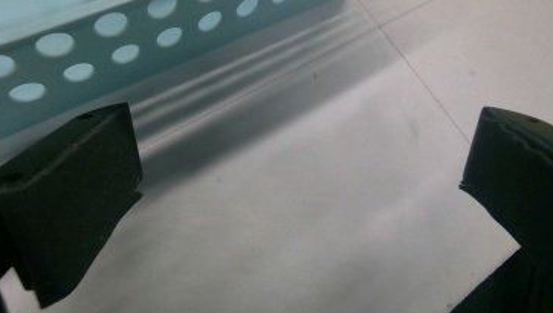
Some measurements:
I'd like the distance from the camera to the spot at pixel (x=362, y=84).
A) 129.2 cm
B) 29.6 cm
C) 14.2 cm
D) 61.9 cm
C)
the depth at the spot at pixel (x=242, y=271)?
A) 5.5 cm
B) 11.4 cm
B)
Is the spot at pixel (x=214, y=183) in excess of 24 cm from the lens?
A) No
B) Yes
A)
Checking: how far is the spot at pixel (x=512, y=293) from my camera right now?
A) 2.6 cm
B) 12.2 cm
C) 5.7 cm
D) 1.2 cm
B)
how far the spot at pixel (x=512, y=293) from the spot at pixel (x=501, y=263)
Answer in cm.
1.1 cm
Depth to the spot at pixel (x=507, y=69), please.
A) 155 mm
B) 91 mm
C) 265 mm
A)
